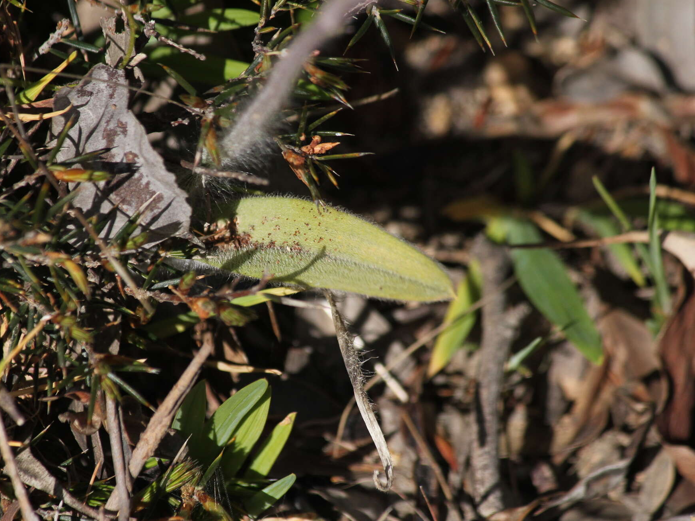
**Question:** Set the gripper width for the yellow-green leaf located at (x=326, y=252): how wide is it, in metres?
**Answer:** 0.021 meters

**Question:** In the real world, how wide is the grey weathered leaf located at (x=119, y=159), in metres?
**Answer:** 0.023 meters

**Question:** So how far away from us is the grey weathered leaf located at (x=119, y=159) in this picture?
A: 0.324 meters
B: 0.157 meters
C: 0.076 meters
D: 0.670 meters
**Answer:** B

